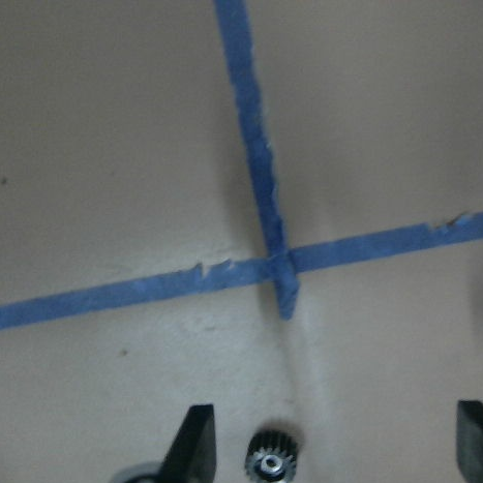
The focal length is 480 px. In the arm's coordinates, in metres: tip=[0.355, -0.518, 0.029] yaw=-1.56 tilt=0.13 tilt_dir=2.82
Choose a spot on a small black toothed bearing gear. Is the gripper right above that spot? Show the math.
Small black toothed bearing gear: pixel (271, 457)
Where the gripper would land: (330, 371)
Error right in the image ≈ -0.024 m
Error up in the image ≈ -0.037 m
Image right, in the arm's axes = (cos(yaw), sin(yaw)) = (cos(-1.56), sin(-1.56)) = (0.011, -1.000)
Image up, in the arm's axes = (-sin(yaw), cos(yaw)) = (1.000, 0.011)
Move = error right × image right + error up × image up = -0.024 × (0.011, -1.000) + (-0.037) × (1.000, 0.011) = (-0.037, 0.024) m
New position = tip + move = (0.355, -0.518) + (-0.037, 0.024) = (0.318, -0.494) m
Distance to move = √((-0.037)² + 0.024²) = 0.044 m
Lined up (within 0.02 m)? 0.044 ≥ 0.02, so no
